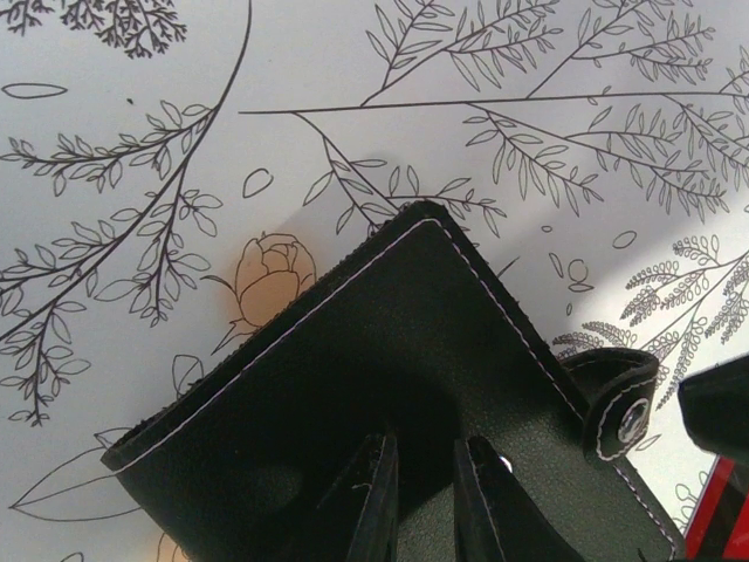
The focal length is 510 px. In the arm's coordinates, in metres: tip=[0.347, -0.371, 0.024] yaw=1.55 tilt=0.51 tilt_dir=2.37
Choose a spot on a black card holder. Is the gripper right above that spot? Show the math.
Black card holder: at (403, 354)
Going straight down, the gripper lands at: (424, 459)
Error right in the picture ≈ -0.004 m
Error up in the picture ≈ 0.021 m
Picture right, in the arm's axes = (cos(yaw), sin(yaw)) = (cos(1.55), sin(1.55)) = (0.021, 1.000)
Picture up, in the arm's axes = (-sin(yaw), cos(yaw)) = (-1.000, 0.021)
Move = error right · picture right + error up · picture up = -0.004 · (0.021, 1.000) + 0.021 · (-1.000, 0.021) = (-0.021, -0.004) m
Target = tip + move = (0.347, -0.371) + (-0.021, -0.004) = (0.326, -0.375) m
Length of the move = √((-0.021)² + (-0.004)²) = 0.021 m
Lined up (within 0.02 m)? 0.021 ≥ 0.02, so no
